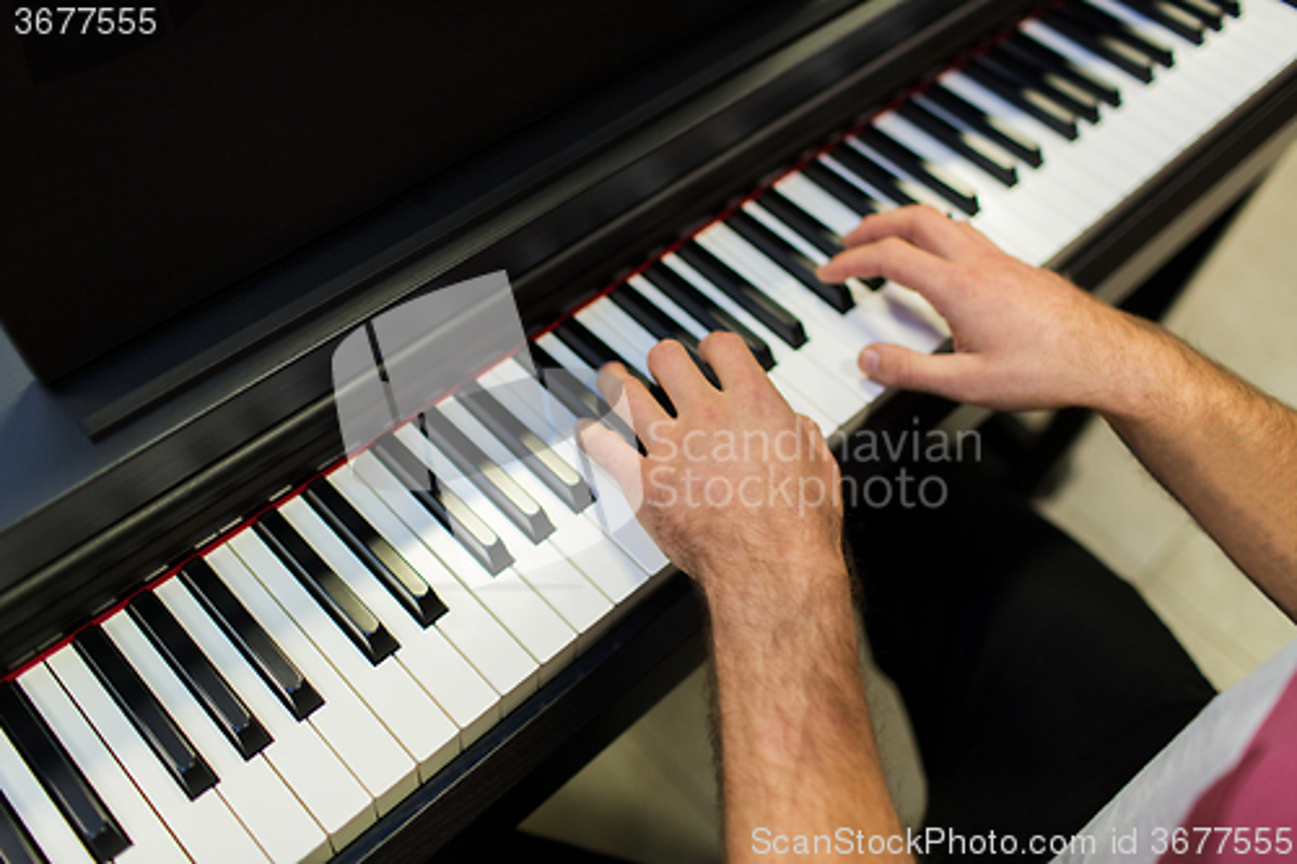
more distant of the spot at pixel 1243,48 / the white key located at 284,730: the spot at pixel 1243,48
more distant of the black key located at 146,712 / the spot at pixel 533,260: the spot at pixel 533,260
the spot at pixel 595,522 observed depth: 68.2 cm
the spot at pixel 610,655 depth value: 66.7 cm
